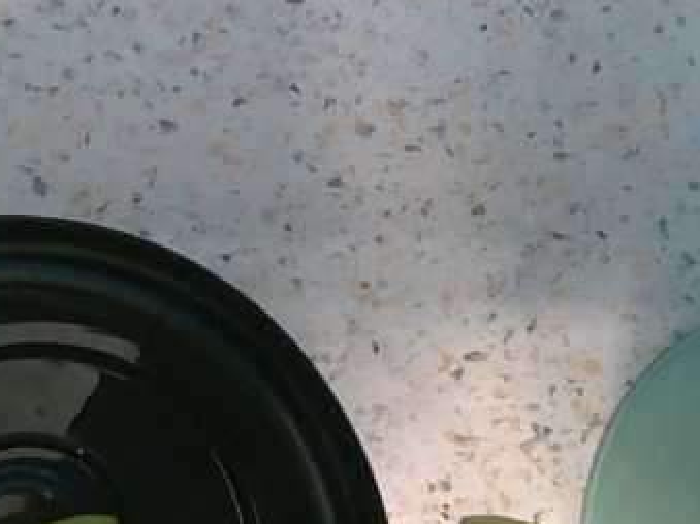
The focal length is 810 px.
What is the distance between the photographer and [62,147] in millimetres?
158

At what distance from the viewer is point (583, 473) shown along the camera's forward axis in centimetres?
17.1

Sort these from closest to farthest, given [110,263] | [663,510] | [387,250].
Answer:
[110,263], [663,510], [387,250]

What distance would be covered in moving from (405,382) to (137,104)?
0.258ft

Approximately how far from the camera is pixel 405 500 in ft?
0.536

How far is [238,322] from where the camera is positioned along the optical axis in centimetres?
9.7

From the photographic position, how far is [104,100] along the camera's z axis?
0.527 feet

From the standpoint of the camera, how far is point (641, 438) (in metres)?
0.162

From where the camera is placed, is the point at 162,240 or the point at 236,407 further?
the point at 162,240

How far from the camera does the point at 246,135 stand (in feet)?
0.542

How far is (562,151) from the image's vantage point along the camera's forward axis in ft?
0.584

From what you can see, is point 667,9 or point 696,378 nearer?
point 696,378

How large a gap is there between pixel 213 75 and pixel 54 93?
3.3 centimetres

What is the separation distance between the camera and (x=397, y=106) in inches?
6.78

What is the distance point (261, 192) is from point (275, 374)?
74mm

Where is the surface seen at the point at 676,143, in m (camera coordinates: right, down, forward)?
(0.071, -0.026, 0.183)

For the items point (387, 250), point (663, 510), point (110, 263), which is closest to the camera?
point (110, 263)

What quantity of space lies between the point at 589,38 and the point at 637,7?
0.046 ft

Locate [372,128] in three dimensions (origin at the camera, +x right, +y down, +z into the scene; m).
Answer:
(0.004, -0.028, 0.171)

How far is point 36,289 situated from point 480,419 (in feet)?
0.330

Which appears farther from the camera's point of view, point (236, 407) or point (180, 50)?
point (180, 50)

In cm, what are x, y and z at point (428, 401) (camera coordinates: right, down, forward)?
(1.6, 2.8, 16.6)

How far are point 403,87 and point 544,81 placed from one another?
3.1 cm
